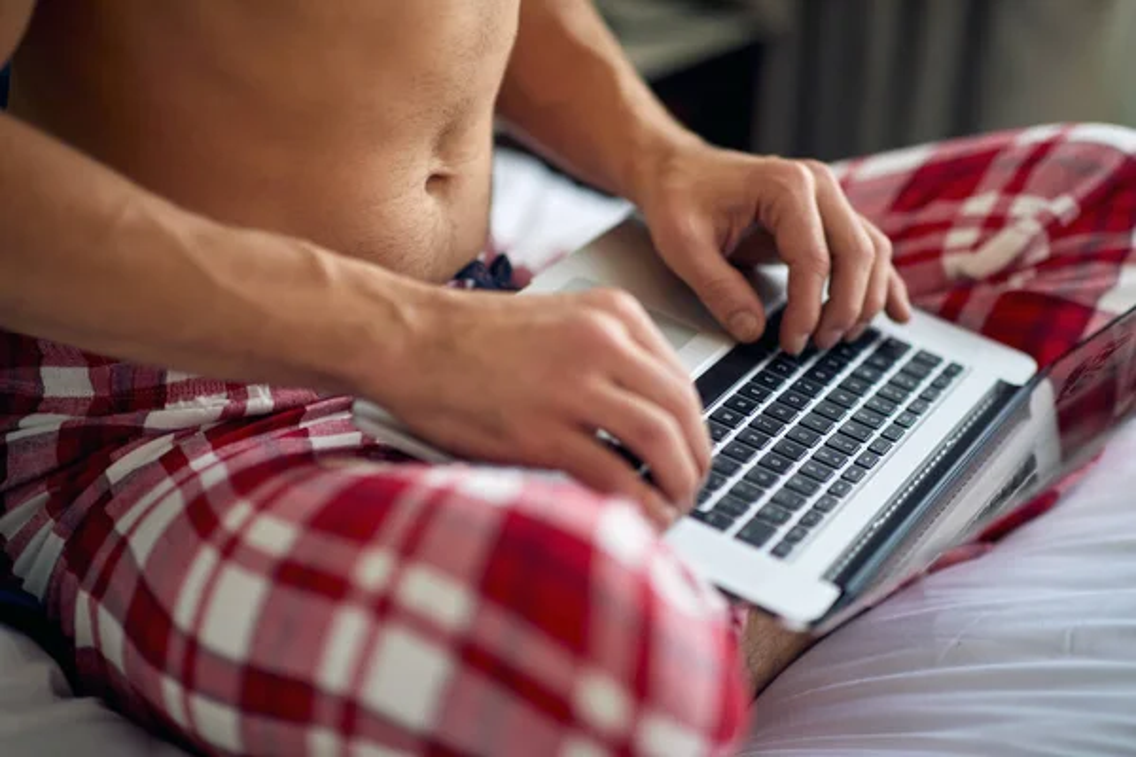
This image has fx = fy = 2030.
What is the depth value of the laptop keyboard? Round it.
In camera coordinates, the laptop keyboard has a depth of 1.2 m.
